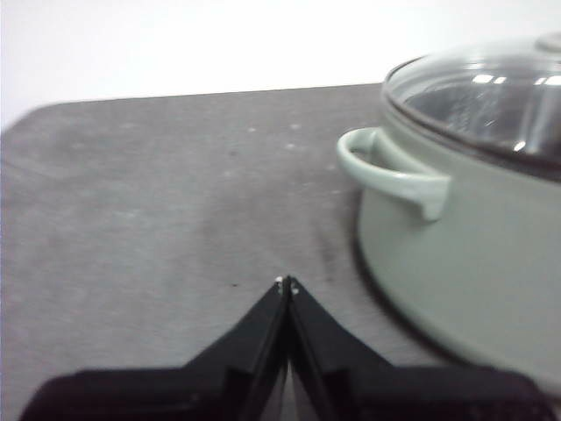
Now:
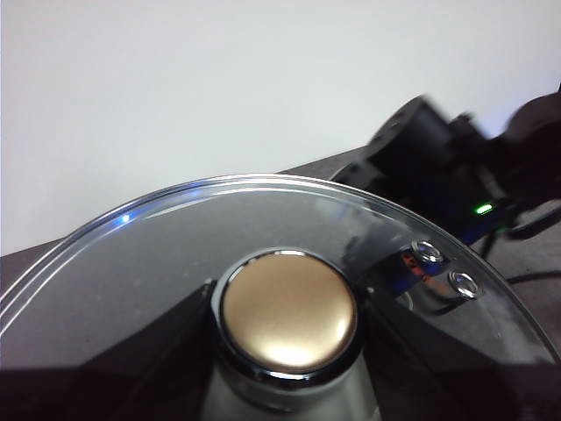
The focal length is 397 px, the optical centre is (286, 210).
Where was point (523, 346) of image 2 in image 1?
out of view
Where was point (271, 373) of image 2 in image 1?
moved
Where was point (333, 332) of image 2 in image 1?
moved
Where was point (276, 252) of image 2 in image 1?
moved
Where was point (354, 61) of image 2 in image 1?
out of view
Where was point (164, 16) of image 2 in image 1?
out of view
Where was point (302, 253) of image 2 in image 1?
moved
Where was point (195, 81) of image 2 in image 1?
out of view
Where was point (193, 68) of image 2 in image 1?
out of view
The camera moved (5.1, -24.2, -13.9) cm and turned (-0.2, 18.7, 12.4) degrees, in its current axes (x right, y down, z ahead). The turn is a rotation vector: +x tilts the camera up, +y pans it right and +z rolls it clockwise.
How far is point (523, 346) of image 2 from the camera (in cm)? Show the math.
Same point in image 1: out of view, so can't triangulate
Estimated depth ≈ 16.2 cm
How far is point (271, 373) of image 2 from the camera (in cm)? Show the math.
Same point in image 1: it moved, so can't triangulate
Estimated depth ≈ 9.3 cm
